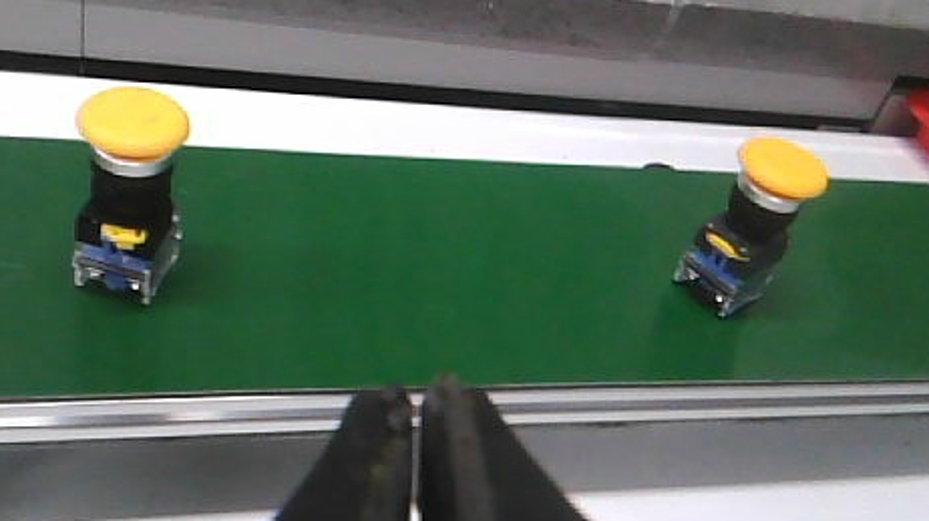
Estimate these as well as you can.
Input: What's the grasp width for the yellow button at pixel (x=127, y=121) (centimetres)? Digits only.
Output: 3.6
